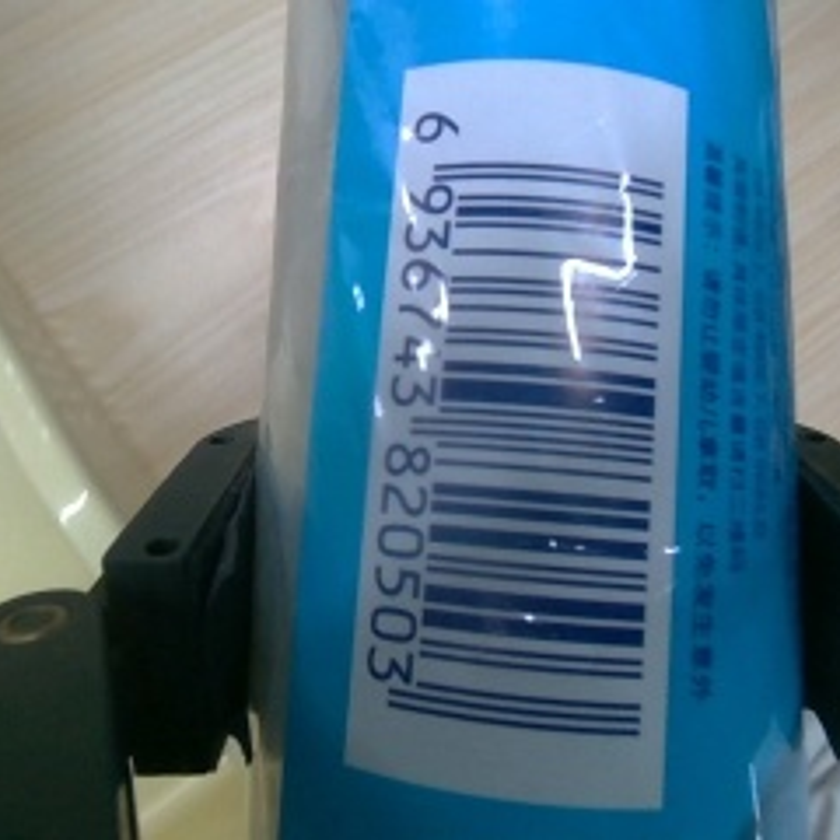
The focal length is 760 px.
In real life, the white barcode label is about 6.4 cm long.
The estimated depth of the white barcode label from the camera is 6.5 cm.
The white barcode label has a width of 2.7 cm.
